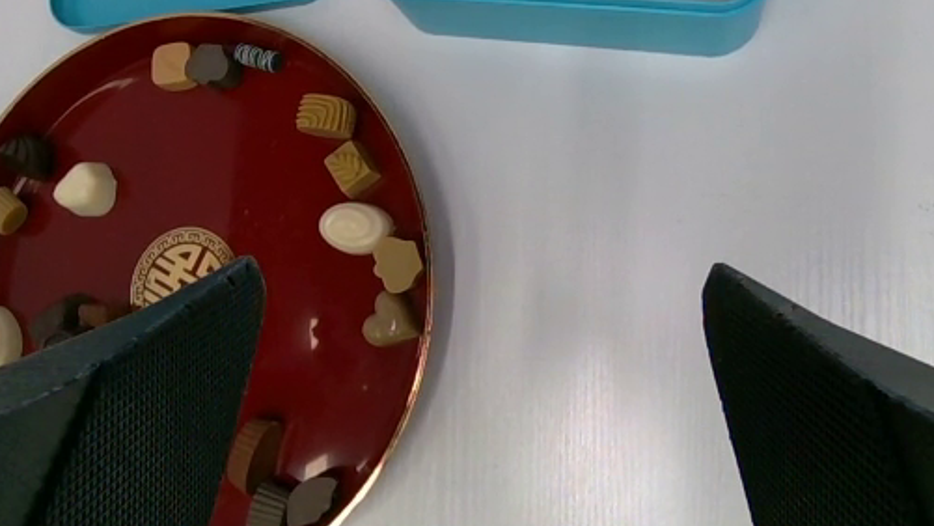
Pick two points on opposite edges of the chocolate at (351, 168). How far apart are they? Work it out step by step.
Actual size ≈ 2.7 cm
Edge pixels: (337, 150), (369, 191)
Apparent size = √((369 - 337)² + (191 - 150)²) = 52 px
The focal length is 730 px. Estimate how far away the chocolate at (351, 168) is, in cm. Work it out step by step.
Distance = focal length × actual size / apparent size = 730 × 2.7 / 52 = 37.9 cm
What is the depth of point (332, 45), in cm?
40.3
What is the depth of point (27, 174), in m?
0.425
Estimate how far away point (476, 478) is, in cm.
35.0
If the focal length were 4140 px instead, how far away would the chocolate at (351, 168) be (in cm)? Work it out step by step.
Distance = focal length × actual size / apparent size = 4140 × 2.7 / 52 = 215.0 cm
